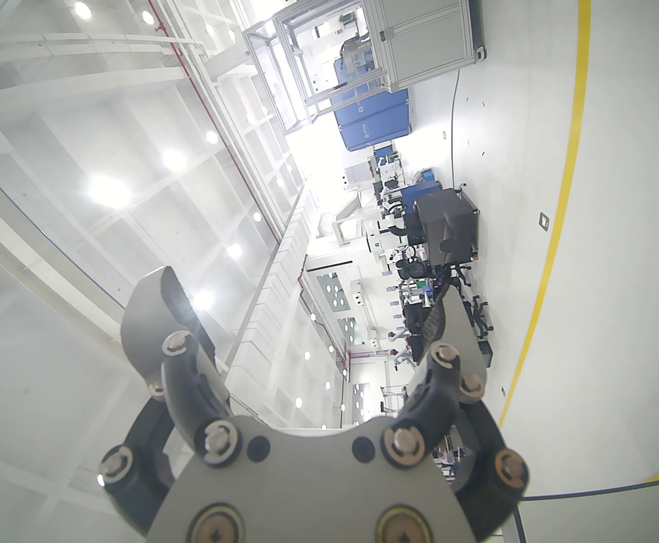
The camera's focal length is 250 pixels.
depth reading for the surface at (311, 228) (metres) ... 7.39
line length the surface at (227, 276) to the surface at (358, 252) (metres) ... 3.45
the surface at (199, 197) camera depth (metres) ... 4.73
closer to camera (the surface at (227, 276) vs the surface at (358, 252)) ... surface at (227, 276)
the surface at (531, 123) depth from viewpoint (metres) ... 1.41
